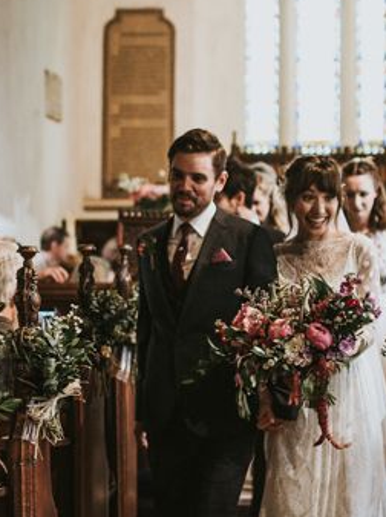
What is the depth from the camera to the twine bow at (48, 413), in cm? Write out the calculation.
Opposite edges: (79, 379), (51, 445)
Actual size across the line of sight ≈ 18.7 cm
Size in pixels = √((79 - 51)² + (445 - 379)²) = 72 px
Focal length ≈ 1300 px
Distance = focal length × actual size / size in pixels = 1300 × 18.7 / 72 = 337.6 cm
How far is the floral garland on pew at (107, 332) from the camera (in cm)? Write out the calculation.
Opposite edges: (107, 286), (107, 366)
Actual size across the line of sight ≈ 28.7 cm
Size in pixels = 366 - 286 = 80 px
Distance = focal length × actual size / size in pixels = 1300 × 28.7 / 80 = 466.4 cm
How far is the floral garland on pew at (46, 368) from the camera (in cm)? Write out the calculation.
Opposite edges: (52, 313), (52, 444)
Actual size across the line of sight ≈ 35.4 cm
Size in pixels = 444 - 313 = 131 px
Distance = focal length × actual size / size in pixels = 1300 × 35.4 / 131 = 351.3 cm
